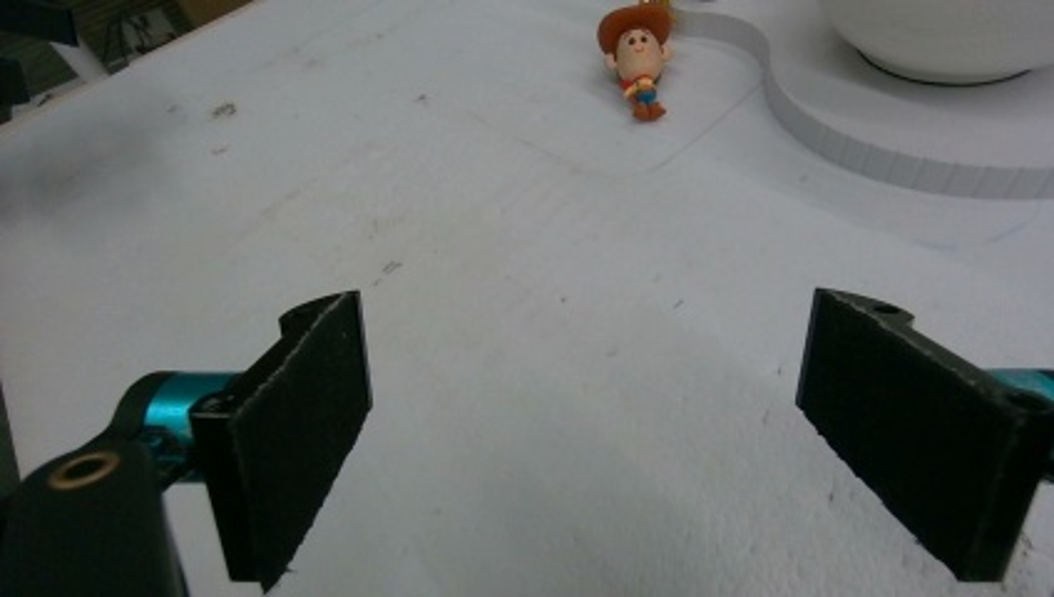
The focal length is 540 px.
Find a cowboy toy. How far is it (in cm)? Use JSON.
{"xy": [635, 28], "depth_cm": 29.5}
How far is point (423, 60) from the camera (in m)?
0.372
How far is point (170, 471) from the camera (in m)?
0.067
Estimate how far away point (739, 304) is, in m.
0.197
